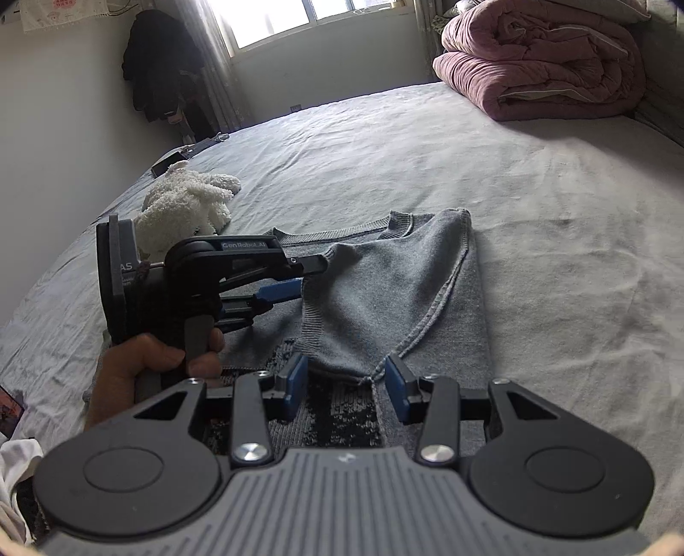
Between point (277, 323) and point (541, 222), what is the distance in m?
0.299

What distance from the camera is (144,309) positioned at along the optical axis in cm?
17.6

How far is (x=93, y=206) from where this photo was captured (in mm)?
1490

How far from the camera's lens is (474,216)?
34.0cm

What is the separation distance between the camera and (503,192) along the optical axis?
358 mm

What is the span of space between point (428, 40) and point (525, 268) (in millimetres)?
2039

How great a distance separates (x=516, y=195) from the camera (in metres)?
0.349

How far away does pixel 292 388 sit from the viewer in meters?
0.099

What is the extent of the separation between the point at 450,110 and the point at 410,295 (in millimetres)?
661

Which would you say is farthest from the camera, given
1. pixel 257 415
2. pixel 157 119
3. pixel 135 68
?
pixel 157 119

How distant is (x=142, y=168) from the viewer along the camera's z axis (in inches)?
74.22

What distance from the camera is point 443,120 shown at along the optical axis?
2.099 ft

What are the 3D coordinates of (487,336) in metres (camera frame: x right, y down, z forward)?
(0.110, 0.040, 0.223)

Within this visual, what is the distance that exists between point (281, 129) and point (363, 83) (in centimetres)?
134.9

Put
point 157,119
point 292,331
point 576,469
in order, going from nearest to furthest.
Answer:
point 576,469
point 292,331
point 157,119

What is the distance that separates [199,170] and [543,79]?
3.332ft

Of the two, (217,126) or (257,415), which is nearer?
(257,415)

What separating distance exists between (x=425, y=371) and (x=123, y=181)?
2.317 m

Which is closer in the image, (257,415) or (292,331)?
(257,415)

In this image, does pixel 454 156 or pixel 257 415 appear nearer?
pixel 257 415

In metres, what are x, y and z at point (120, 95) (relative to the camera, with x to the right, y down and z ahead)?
(-1.640, -1.381, 1.581)

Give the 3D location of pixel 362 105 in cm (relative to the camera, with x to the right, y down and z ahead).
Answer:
(6.4, -61.4, 97.7)

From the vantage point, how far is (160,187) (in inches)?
19.10
